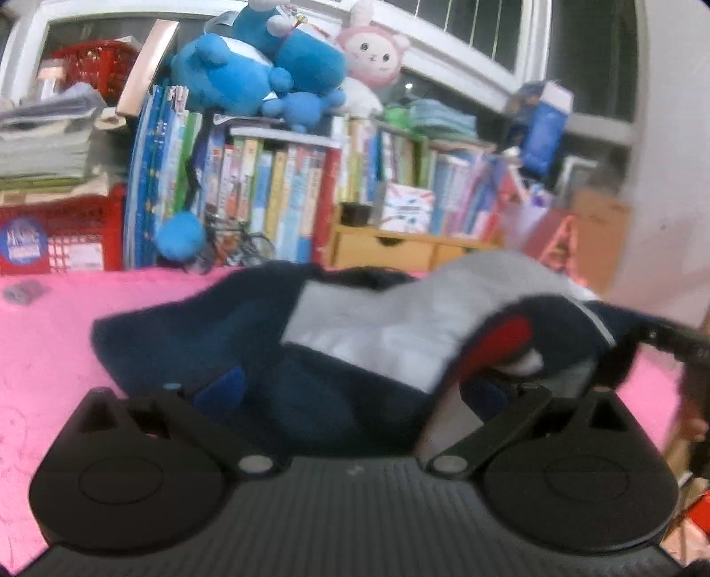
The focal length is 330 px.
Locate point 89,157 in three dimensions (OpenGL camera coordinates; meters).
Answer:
(-0.331, 0.161, -0.290)

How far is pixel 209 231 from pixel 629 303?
0.932 meters

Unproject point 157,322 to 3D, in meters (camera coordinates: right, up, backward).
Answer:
(-0.207, -0.037, -0.301)

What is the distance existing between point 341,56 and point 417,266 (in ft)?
1.467

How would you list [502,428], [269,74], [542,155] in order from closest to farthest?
[502,428], [269,74], [542,155]

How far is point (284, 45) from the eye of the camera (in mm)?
434

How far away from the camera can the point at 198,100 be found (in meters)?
0.404

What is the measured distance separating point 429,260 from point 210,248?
17.54 inches

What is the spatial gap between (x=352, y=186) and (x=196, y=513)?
642 millimetres

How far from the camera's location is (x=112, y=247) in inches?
15.17

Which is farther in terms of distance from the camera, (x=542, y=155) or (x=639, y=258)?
(x=542, y=155)

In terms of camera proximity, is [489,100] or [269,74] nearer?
[269,74]

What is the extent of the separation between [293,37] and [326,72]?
8.8 cm

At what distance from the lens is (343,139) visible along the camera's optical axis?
587 millimetres

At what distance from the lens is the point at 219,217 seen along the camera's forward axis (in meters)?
0.499

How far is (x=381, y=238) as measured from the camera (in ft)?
2.080

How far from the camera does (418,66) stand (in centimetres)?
69.7

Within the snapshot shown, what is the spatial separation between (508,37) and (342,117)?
2.609 ft

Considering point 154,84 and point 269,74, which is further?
point 269,74

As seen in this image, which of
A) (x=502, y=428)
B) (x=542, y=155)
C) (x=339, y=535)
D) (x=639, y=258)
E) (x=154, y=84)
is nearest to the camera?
(x=339, y=535)

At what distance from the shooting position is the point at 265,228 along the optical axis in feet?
1.855

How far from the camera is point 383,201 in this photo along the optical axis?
0.625m

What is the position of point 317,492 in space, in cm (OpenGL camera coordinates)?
(-0.7, -3.8, -5.2)
